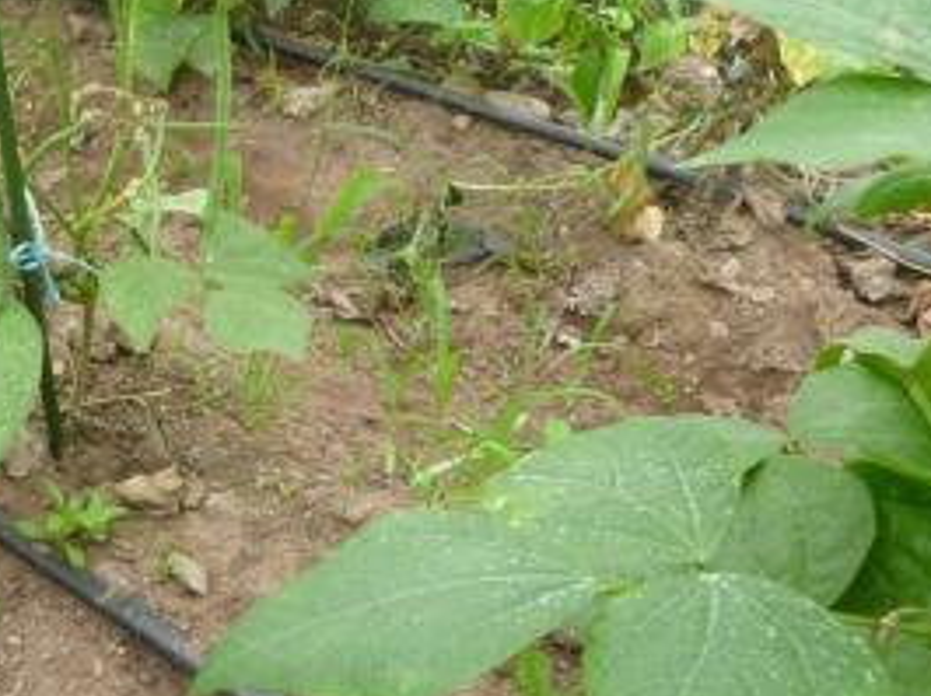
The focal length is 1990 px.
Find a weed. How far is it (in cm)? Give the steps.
Location: (75, 522)
Edge pixels: (19, 529), (124, 512)
Size in the image = √((124 − 19)² + (529 − 512)²) = 106 px
True size ≈ 4.5 cm
Depth = focal length × true size / size in the image = 1990 × 4.5 / 106 = 84.5 cm
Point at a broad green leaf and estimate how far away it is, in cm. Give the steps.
Location: (400, 613)
Edge pixels: (197, 676), (593, 578)
Size in the image = √((593 − 197)² + (676 − 578)²) = 408 px
True size ≈ 11.9 cm
Depth = focal length × true size / size in the image = 1990 × 11.9 / 408 = 58.0 cm
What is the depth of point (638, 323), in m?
0.996
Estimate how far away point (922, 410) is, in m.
0.681
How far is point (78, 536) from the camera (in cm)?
84.2
